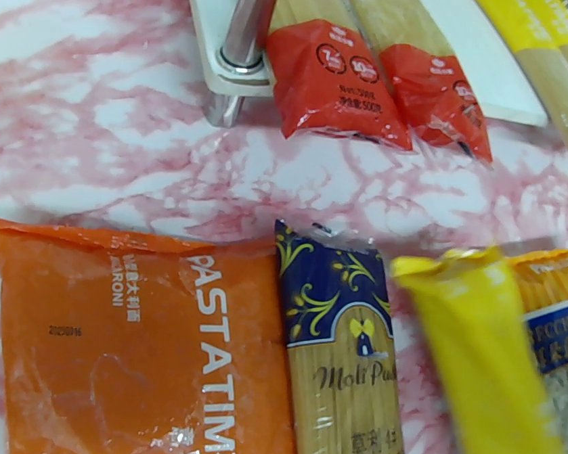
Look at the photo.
For the log: distance between the point at <328, 13> and the orange bag at <140, 348>, in inches? Digits only.
Answer: 9.1
Which sits further from the lens, the point at <567, 359> or the orange bag at <140, 348>?
Answer: point at <567, 359>
Range to the point at <46, 189>, in inches? Digits only.
Answer: 10.5
Give an estimate of the distance between the point at <432, 291> and the point at <201, 30>. Use inches. Digits only.
Answer: 9.0
Measure how far the point at <445, 347> and the point at <108, 24> are from each other. Use inches. Digits only.
Answer: 14.3
